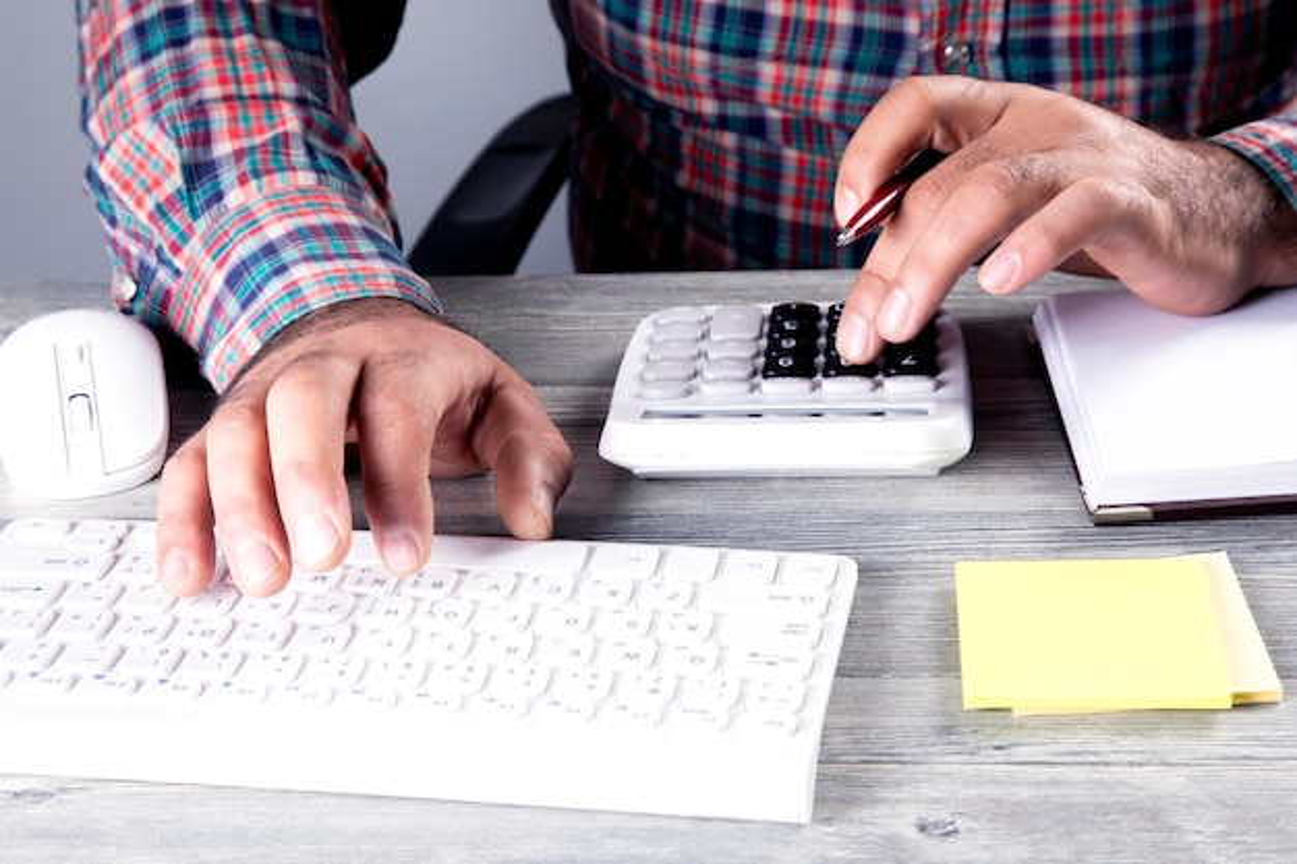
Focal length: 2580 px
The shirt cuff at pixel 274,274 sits 905 millimetres from the camera.
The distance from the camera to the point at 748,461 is 814 millimetres.
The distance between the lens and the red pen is 841 millimetres.
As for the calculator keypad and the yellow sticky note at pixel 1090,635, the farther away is the calculator keypad.
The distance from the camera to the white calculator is 822 millimetres.
